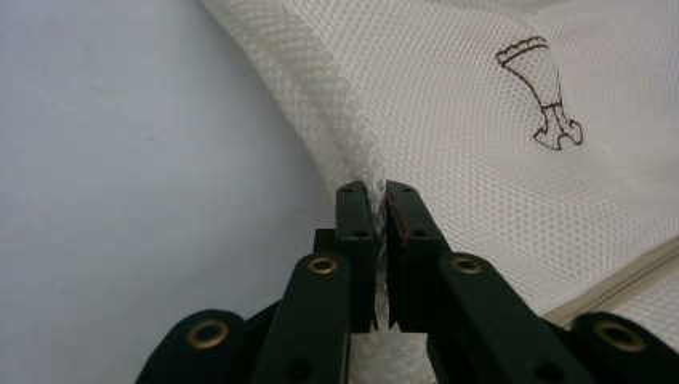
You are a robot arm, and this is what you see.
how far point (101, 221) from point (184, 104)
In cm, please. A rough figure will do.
6 cm

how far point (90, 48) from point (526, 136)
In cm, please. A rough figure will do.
23 cm

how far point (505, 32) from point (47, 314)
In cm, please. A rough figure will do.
26 cm

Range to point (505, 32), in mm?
214 mm

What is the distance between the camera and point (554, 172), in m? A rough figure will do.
0.20 m

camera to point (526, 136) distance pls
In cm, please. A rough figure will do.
20 cm

